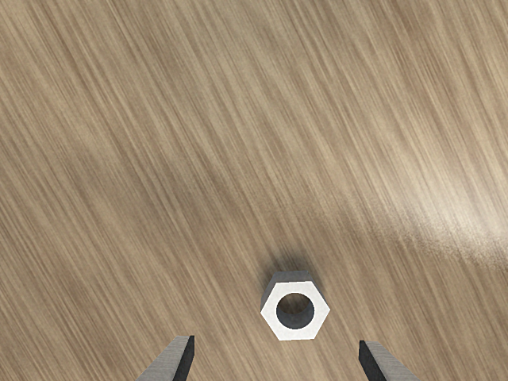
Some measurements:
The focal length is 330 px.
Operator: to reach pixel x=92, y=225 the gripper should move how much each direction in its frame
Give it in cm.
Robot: 12.4 cm to the left, 4.5 cm up and 7.0 cm forward, gripper frame.
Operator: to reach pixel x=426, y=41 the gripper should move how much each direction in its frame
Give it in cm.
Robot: 9.8 cm to the right, 16.6 cm up and 6.9 cm forward, gripper frame.
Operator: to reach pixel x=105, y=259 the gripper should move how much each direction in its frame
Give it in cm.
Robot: 11.6 cm to the left, 2.1 cm up and 7.0 cm forward, gripper frame.
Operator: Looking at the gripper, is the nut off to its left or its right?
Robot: Pretty sure it's right.
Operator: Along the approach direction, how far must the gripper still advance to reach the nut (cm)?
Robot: It's 5.8 cm.
